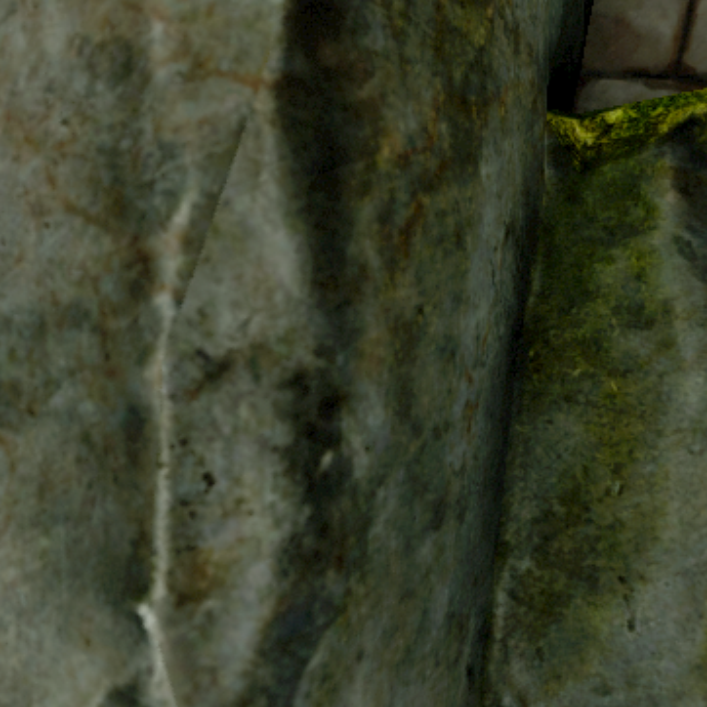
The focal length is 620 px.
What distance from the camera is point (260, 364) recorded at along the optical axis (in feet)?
1.89

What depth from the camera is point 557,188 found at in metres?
1.10

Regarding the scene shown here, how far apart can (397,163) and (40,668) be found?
1.92 ft

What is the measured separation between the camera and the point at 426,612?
810 mm

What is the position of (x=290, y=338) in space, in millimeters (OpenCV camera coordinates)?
(-60, -17, 583)

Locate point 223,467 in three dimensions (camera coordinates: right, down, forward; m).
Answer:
(-0.12, 0.10, 0.57)

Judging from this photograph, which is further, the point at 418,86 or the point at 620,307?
the point at 620,307

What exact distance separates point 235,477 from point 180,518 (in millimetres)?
57

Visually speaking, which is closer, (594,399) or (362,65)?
(362,65)

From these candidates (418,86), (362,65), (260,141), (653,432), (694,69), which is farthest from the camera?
(694,69)

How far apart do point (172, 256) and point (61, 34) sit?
0.27m

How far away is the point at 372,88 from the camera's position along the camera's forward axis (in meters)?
0.60

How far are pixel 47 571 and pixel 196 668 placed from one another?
16cm

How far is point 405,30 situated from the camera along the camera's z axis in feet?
2.05

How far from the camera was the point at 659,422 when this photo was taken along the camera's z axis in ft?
3.23

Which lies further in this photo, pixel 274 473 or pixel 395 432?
pixel 395 432

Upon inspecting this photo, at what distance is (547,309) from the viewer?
3.47 feet

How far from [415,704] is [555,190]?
81 centimetres

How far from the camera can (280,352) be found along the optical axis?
0.58 m

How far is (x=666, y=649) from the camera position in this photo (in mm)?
970

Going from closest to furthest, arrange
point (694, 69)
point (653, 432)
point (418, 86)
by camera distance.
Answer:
point (418, 86)
point (653, 432)
point (694, 69)

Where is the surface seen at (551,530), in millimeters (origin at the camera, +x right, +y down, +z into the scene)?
(305, 265, 1027)

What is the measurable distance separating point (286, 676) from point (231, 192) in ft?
1.45
